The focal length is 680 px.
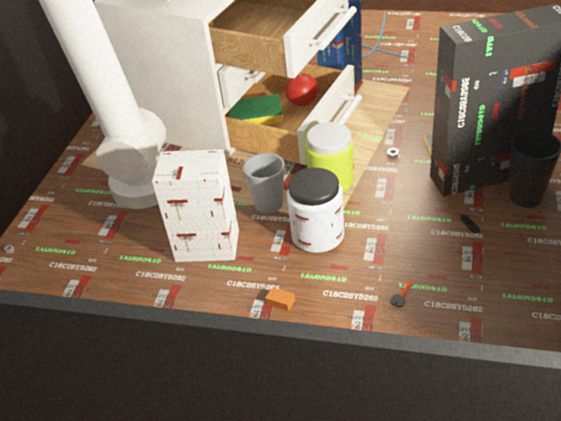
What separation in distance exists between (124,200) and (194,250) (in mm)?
193

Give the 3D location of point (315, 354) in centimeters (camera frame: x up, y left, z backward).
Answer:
(-15.7, -3.9, -73.8)

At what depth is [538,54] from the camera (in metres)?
1.00

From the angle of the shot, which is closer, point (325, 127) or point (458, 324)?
point (458, 324)

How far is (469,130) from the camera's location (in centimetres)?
106.3

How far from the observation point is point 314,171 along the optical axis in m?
1.05

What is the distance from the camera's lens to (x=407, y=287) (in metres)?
1.00

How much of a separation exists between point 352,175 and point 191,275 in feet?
1.07

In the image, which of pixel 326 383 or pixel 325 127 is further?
pixel 325 127

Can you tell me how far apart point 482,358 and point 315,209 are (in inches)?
15.49

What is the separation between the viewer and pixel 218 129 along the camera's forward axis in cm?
124.4

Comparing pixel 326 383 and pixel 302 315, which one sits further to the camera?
pixel 302 315

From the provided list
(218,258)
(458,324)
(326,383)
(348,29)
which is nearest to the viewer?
(326,383)

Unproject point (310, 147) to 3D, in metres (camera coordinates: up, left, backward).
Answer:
(0.105, -0.051, -1.126)

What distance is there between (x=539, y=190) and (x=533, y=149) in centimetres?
7.1

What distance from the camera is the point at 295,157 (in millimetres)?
1226

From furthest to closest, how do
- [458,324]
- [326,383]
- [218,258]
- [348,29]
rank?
[348,29], [218,258], [458,324], [326,383]

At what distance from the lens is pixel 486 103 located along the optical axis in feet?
3.39

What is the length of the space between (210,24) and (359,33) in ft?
1.00

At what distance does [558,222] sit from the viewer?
1.07 m

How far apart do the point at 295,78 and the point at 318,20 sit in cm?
20.1

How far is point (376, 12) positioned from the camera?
166.1 centimetres

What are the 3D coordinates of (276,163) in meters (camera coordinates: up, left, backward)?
(0.079, 0.006, -1.142)
